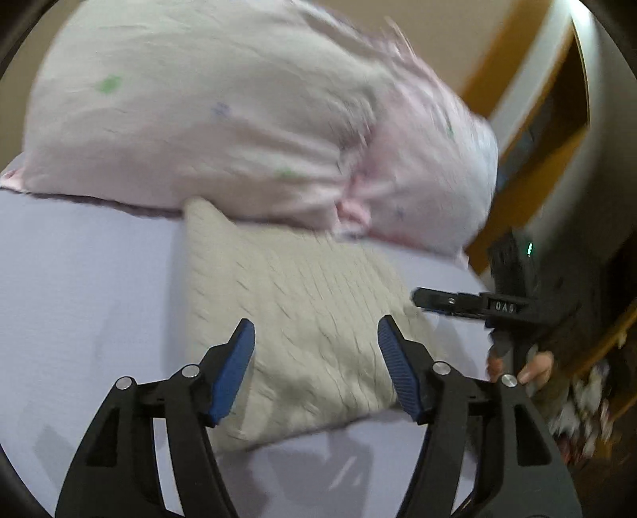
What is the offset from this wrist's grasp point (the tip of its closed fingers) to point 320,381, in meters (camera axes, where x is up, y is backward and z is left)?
(-0.044, -0.021, -0.004)

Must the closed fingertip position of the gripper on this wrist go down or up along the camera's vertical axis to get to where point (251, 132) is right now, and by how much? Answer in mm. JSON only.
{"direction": "up", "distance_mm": 172}

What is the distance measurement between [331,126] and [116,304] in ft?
1.003

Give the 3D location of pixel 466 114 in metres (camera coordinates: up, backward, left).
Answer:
(0.333, -0.400, -0.343)

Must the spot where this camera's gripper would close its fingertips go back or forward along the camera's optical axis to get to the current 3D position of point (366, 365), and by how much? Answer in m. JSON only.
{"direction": "forward", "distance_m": 0.044}

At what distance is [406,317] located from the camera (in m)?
0.236

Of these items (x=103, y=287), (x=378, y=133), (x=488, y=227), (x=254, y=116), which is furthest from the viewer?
(x=488, y=227)

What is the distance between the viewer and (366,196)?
0.402 metres

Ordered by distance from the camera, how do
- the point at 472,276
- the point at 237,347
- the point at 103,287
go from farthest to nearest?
the point at 472,276 → the point at 103,287 → the point at 237,347

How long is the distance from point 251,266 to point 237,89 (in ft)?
0.581

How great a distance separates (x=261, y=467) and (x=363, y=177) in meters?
0.423

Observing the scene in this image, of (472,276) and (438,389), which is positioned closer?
(438,389)

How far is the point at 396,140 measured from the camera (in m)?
0.366

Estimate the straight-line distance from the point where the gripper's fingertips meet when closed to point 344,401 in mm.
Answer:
71

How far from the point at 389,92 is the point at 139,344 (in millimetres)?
447

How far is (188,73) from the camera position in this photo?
0.160 metres

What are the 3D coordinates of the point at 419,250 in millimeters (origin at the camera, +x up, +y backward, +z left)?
(31, -562, -255)

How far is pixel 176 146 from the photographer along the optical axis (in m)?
0.199

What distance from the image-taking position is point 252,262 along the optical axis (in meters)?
0.202

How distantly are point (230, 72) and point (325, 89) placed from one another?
114mm

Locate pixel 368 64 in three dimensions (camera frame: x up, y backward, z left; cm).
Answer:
(28.7, -26.6, -7.8)

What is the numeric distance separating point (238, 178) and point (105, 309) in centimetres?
19.2

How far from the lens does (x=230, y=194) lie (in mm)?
268

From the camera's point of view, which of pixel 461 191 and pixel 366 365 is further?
pixel 461 191

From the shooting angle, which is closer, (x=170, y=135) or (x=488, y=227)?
(x=170, y=135)

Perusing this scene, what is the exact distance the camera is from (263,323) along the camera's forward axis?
0.537ft

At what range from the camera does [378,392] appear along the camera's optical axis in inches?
6.79
